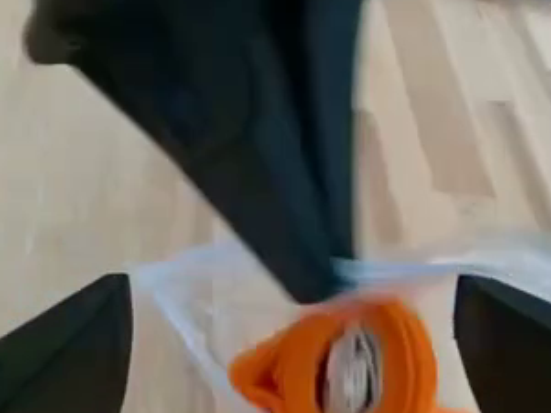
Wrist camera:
Prompt: what's the real distance the surface at column 129, row 194 to the surface at column 537, row 154
Response: 270 mm

Prompt: Let me know the depth of the surface at column 163, row 172.
Response: 301 mm

Prompt: Tell me the distance from the camera to the surface at column 129, row 194.
Response: 288 mm

Prompt: Is the surface at column 167, row 116 nearer the camera than the surface at column 21, row 95, or is it the reverse?
Response: The surface at column 167, row 116

Prompt: quick check: the surface at column 343, row 158 or the surface at column 537, row 154 closer to cam?
Response: The surface at column 343, row 158

Prompt: How far away does the surface at column 224, row 79 sit from the point where this was shot?
Response: 106 mm

